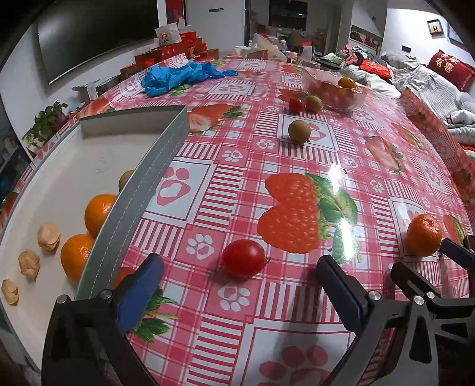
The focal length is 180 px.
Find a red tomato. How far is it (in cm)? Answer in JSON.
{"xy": [245, 259], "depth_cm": 9.7}
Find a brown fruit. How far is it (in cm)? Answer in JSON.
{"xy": [314, 105], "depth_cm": 22.8}
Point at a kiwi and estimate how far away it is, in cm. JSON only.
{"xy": [299, 129], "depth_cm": 17.2}
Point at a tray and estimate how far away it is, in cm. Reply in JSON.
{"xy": [88, 161], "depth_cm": 17.1}
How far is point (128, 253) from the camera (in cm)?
11.4
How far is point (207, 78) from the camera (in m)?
0.339
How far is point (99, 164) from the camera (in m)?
0.167
